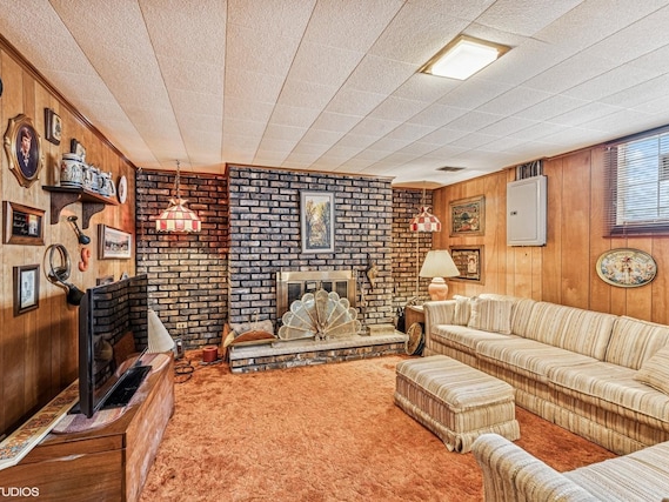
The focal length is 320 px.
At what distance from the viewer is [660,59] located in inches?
67.7

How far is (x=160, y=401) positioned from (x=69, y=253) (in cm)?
116

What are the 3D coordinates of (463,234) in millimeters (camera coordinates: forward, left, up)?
(4735, -1845, 237)

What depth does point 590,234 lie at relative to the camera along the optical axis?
10.5 feet

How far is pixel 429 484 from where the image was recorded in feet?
5.93

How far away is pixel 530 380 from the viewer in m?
2.68

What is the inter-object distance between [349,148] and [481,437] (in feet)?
8.40

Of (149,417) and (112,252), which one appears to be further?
(112,252)

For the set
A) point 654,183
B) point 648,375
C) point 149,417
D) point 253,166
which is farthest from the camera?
point 253,166

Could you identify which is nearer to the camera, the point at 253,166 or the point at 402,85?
the point at 402,85

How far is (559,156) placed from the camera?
347 cm

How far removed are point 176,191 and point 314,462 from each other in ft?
11.3

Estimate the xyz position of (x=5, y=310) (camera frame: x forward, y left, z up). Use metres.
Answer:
(1.40, 1.51, -0.28)

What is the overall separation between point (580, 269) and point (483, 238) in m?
1.24

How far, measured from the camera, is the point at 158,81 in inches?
70.8

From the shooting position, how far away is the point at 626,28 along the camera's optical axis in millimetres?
1465

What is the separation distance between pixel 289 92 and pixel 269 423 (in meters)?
2.33

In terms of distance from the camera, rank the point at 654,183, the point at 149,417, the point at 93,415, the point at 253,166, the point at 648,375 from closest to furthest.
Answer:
1. the point at 93,415
2. the point at 149,417
3. the point at 648,375
4. the point at 654,183
5. the point at 253,166

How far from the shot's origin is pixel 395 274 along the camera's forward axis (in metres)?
5.24

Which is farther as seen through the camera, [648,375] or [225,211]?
[225,211]

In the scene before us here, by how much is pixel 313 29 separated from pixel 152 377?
2.20 metres

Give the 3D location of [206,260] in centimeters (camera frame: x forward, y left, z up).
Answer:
(417, 170, -12)

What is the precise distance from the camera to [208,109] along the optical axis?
220cm
